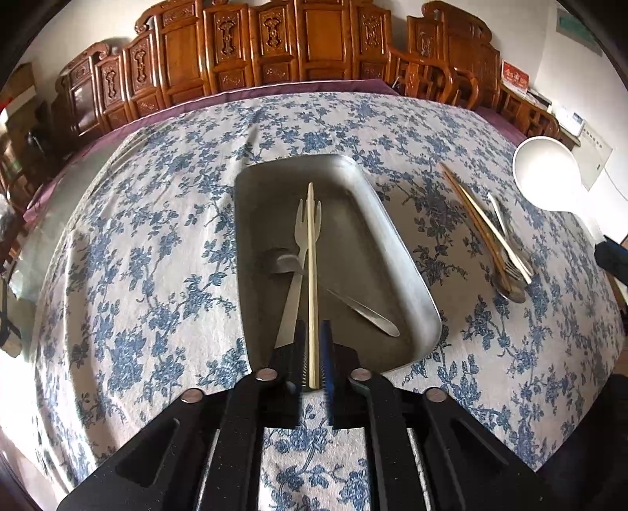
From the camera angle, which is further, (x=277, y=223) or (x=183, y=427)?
(x=277, y=223)

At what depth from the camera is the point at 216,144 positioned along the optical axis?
35.3 cm

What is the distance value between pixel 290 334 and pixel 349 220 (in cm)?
13.5

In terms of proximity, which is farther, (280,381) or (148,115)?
(148,115)

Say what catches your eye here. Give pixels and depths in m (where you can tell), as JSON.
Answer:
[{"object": "pale fork", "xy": [302, 224], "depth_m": 0.229}, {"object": "pale chopstick", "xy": [311, 244]}, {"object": "metal spoon", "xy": [367, 312], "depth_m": 0.193}, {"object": "metal tray", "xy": [396, 240], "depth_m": 0.176}]

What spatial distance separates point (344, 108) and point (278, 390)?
0.528 m

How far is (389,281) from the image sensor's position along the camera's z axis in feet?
0.685

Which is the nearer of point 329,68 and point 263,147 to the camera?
point 263,147

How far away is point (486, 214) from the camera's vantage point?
26.7 centimetres

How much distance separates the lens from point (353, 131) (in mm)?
366

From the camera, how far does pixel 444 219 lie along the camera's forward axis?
257 mm

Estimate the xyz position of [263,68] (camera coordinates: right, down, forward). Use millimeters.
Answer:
(-242, -951, 844)

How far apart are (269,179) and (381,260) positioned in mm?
138

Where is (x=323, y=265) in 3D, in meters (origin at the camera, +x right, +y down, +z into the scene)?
(0.009, -0.002, 0.219)

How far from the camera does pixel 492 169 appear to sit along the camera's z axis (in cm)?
33.6

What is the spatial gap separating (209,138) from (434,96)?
0.806 m

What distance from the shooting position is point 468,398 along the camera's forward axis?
150 millimetres

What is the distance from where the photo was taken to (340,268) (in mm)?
218
